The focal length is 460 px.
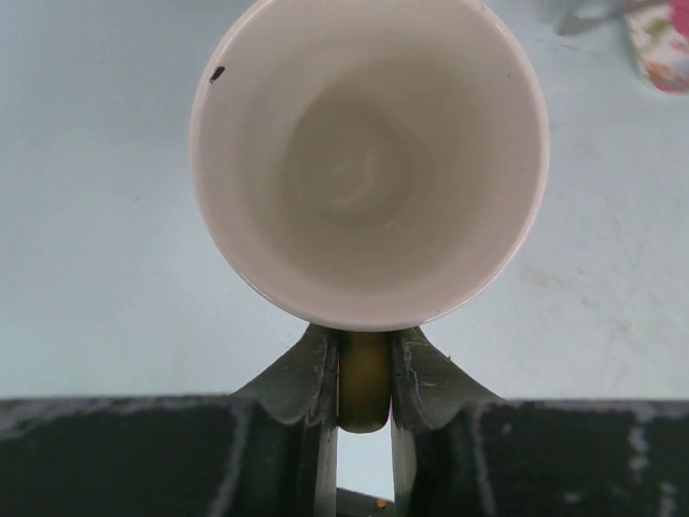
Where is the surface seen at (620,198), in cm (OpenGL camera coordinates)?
(17.4, 3.8, -27.8)

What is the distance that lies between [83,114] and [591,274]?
1.113ft

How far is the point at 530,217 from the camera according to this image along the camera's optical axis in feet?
0.339

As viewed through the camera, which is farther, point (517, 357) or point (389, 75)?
point (517, 357)

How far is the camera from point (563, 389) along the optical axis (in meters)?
0.288

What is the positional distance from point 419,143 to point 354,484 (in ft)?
0.812

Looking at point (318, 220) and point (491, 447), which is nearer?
point (491, 447)

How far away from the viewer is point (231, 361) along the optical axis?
307 mm

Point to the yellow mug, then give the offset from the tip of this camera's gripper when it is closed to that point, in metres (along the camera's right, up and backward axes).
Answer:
(370,161), offset (0.000, 0.049, 0.001)

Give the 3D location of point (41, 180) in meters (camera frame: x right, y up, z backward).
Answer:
(-0.195, 0.050, -0.311)

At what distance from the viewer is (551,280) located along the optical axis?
0.934ft

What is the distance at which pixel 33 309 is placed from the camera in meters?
0.317

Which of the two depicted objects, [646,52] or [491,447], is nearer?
[491,447]

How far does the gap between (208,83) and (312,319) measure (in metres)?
0.055

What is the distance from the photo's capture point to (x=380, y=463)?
0.302m

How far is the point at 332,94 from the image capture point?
0.430ft

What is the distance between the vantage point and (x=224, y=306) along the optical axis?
30.5 cm

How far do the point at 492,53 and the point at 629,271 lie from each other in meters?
0.236
